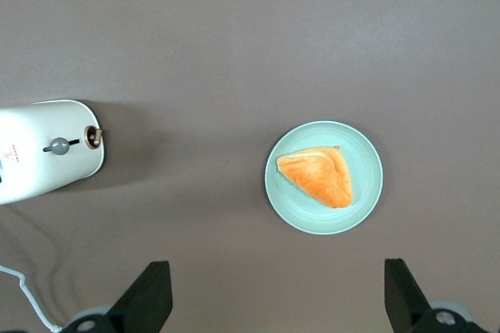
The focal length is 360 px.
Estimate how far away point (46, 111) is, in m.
0.521
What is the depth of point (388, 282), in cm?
13.5
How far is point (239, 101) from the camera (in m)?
0.615
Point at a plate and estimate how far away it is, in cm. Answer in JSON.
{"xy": [309, 216], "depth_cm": 63.3}
